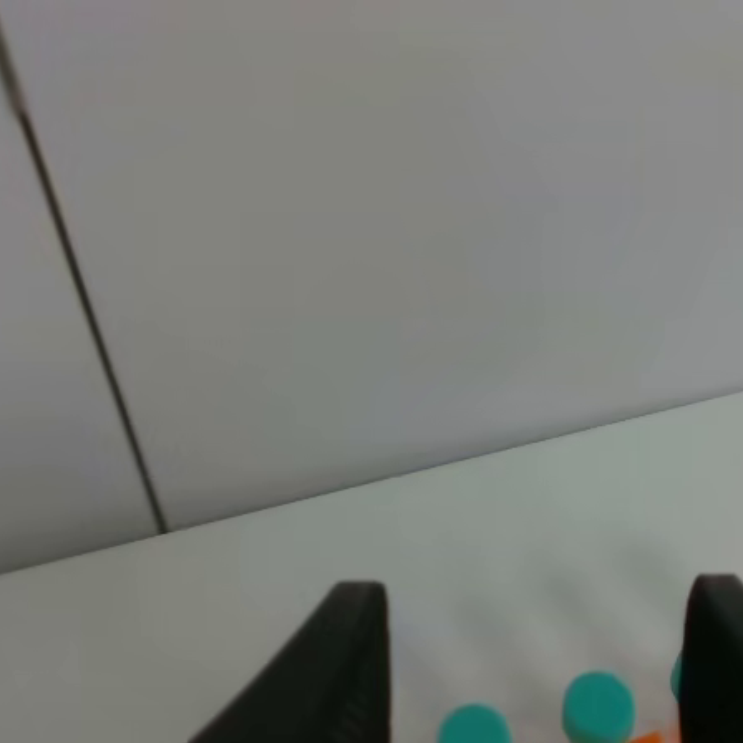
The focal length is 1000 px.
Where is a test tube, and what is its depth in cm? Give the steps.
Pixel: (599, 705)
Opposite edges: (564, 732), (629, 736)
Size in pixels = √((629 − 564)² + (736 − 732)²) = 65 px
Real size ≈ 1.8 cm
Depth = focal length × real size ÷ size in pixels = 1000 × 1.8 ÷ 65 = 27.7 cm
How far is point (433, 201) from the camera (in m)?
0.404
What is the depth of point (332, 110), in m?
0.363
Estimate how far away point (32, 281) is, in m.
0.364
